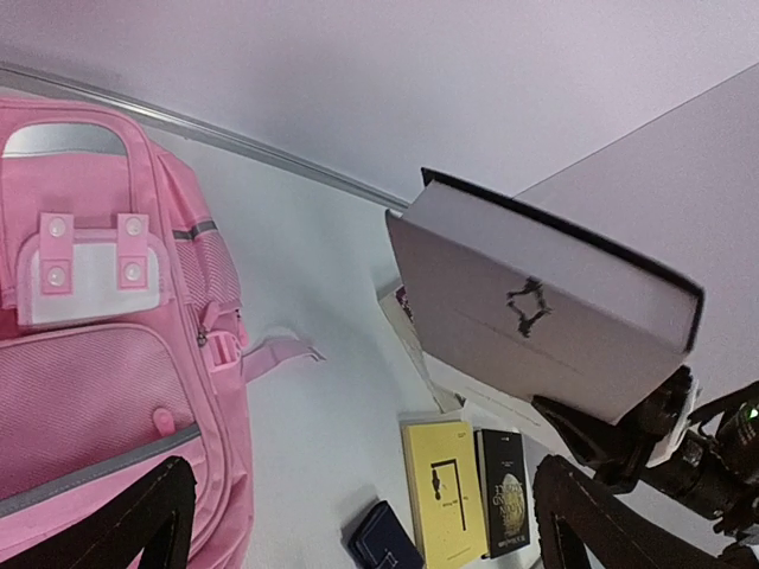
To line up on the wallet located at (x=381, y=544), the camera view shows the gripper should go down.
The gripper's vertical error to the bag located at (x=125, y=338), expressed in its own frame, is 5.6 cm down.
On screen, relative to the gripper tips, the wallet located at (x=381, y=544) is lower.
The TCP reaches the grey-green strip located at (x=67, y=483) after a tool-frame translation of 17.2 cm to the left, 8.9 cm down and 3.5 cm forward.
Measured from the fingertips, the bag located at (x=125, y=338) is 22.6 cm away.
